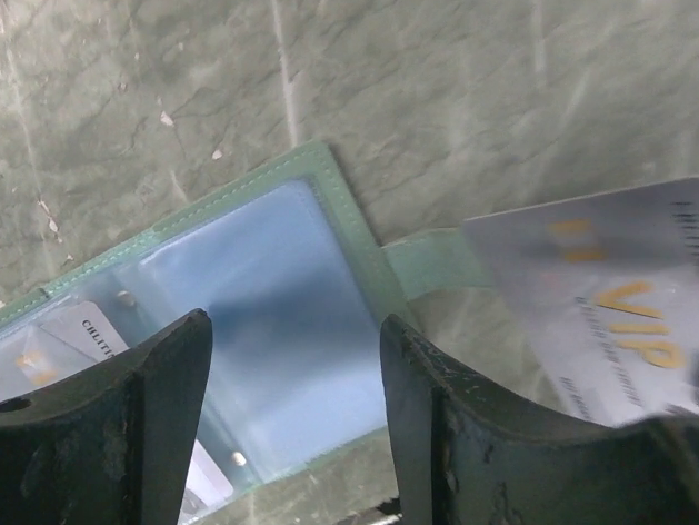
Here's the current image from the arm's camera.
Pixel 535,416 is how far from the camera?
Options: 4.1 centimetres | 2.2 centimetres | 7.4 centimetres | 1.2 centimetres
7.4 centimetres
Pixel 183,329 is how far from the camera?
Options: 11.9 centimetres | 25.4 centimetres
11.9 centimetres
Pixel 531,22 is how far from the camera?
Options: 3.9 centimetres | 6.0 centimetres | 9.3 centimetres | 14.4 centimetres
14.4 centimetres
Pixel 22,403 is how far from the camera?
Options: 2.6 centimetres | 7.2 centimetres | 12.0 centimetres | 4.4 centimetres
7.2 centimetres
